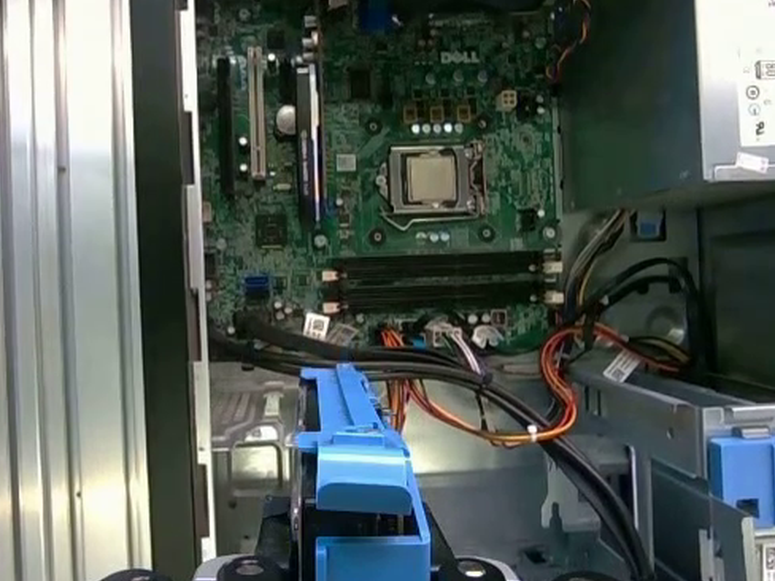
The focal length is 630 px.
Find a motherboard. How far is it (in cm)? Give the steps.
Location: (380, 178)
Opposite edges: (375, 19), (382, 322)
Size in the image = sqrt((382 - 375)**2 + (322 - 19)**2) = 303 px
Physical size ~ 20.4 cm
Depth = focal length * physical size / size in the image = 630 * 20.4 / 303 = 42.4 cm
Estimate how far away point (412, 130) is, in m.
0.422
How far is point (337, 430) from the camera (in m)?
0.135
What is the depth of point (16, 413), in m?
0.431
